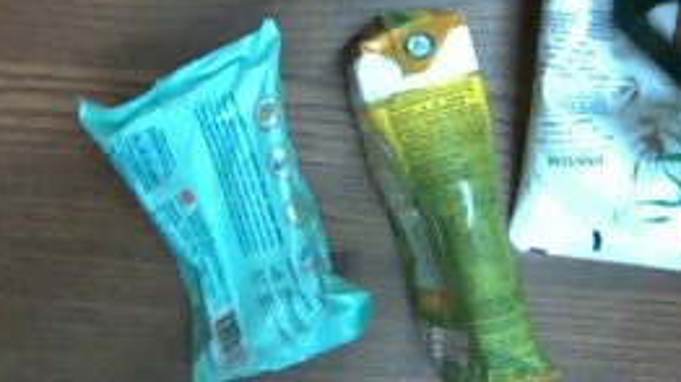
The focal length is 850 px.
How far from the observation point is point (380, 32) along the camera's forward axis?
0.293m

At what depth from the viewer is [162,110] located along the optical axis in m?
0.310

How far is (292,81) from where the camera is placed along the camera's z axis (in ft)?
1.128

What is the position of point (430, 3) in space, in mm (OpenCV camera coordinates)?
(36, -77, 342)

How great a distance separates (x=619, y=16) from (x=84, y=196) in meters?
0.218

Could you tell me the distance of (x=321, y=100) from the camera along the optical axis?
13.57 inches

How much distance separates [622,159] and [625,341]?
0.091 meters

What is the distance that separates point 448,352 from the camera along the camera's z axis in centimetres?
31.4

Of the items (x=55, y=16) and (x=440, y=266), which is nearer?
(x=440, y=266)

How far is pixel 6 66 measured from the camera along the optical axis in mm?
341

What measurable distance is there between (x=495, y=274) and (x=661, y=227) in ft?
0.209

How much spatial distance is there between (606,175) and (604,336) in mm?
84

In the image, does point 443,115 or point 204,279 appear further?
point 204,279

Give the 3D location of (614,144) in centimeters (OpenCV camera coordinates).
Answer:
(9.7, -1.7, 30.4)

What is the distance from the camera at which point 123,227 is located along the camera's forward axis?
34.8 centimetres

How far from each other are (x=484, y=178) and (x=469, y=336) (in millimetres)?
54

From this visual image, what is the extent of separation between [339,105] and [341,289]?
2.93 inches

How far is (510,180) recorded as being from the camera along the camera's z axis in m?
0.350

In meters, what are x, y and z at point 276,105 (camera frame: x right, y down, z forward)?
(-0.024, -0.033, 0.316)

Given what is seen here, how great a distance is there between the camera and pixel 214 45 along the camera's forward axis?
0.342 metres
